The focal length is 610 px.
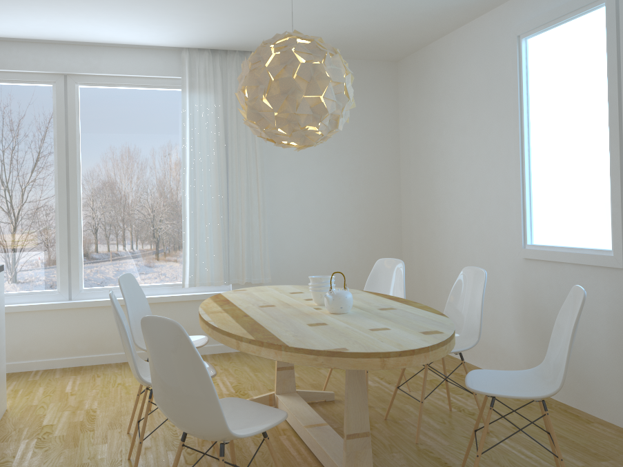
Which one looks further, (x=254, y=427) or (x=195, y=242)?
(x=195, y=242)

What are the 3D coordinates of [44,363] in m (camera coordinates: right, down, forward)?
(-2.20, 1.07, 5.08)

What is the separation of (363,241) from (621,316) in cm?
279

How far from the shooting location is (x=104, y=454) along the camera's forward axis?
327cm

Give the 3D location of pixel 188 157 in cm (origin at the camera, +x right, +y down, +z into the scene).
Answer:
(-107, -66, 531)

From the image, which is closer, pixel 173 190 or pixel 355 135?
pixel 173 190

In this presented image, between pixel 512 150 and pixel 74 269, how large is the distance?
3.65 meters

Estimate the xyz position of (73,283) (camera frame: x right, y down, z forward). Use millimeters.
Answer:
(-2014, 419, 5185)

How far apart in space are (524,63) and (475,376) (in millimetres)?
2305

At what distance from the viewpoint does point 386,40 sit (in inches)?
204

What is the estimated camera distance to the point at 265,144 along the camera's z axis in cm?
558

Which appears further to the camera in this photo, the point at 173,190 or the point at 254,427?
the point at 173,190

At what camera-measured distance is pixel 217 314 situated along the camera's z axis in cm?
319

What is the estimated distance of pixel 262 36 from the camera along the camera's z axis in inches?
196

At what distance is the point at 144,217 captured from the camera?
17.6 ft

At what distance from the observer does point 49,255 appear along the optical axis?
515 centimetres

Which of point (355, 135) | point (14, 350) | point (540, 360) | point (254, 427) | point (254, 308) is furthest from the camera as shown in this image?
point (355, 135)

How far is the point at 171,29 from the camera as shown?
15.5 feet

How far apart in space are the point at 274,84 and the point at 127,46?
273 centimetres

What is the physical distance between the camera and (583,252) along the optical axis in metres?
3.64

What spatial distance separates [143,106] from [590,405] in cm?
415

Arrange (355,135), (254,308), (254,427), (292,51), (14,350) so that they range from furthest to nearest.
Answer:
(355,135), (14,350), (254,308), (292,51), (254,427)

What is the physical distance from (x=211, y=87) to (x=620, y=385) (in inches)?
152
